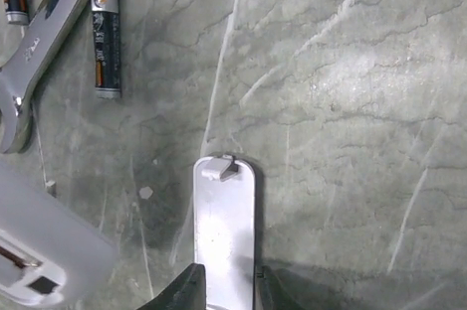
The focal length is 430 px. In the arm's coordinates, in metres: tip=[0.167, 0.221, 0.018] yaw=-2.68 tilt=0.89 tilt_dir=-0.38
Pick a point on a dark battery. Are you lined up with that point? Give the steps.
Dark battery: pixel (105, 17)
Spot straight below the gripper: (242, 267)
Gap right in the picture ~ -0.062 m
Gap up in the picture ~ 0.089 m
Picture right, in the arm's axes = (cos(yaw), sin(yaw)) = (cos(-2.68), sin(-2.68)) = (-0.895, -0.445)
Picture up, in the arm's axes = (-sin(yaw), cos(yaw)) = (0.445, -0.895)
Move = gap right * picture right + gap up * picture up = -0.062 * (-0.895, -0.445) + 0.089 * (0.445, -0.895) = (0.095, -0.052) m
Target = tip + move = (0.167, 0.221) + (0.095, -0.052) = (0.262, 0.169) m
Length of the move = sqrt(0.095**2 + (-0.052)**2) = 0.108 m
Lined up (within 0.02 m)? 0.108 >= 0.02, so no
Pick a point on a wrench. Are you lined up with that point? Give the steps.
Wrench: pixel (10, 80)
Spot straight below the gripper: (242, 267)
Gap right in the picture ~ -0.148 m
Gap up in the picture ~ 0.069 m
Picture right, in the arm's axes = (cos(yaw), sin(yaw)) = (cos(-2.68), sin(-2.68)) = (-0.895, -0.445)
Picture up, in the arm's axes = (-sin(yaw), cos(yaw)) = (0.445, -0.895)
Move = gap right * picture right + gap up * picture up = -0.148 * (-0.895, -0.445) + 0.069 * (0.445, -0.895) = (0.163, 0.004) m
Target = tip + move = (0.167, 0.221) + (0.163, 0.004) = (0.330, 0.225) m
Length of the move = sqrt(0.163**2 + 0.004**2) = 0.163 m
Lined up (within 0.02 m)? 0.163 >= 0.02, so no
